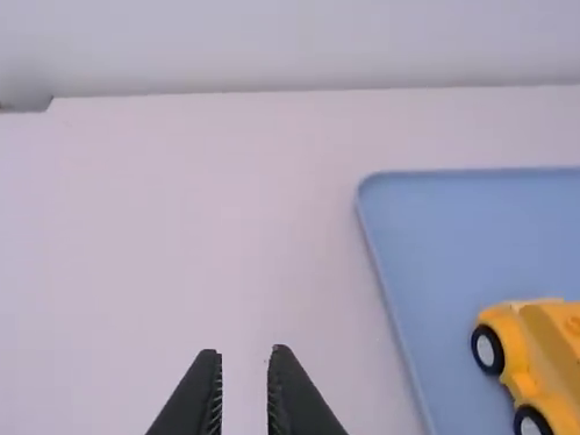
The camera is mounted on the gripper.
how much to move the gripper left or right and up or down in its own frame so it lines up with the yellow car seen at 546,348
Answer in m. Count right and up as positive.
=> +0.156, -0.095
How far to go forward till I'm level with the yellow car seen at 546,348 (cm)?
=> 10.7
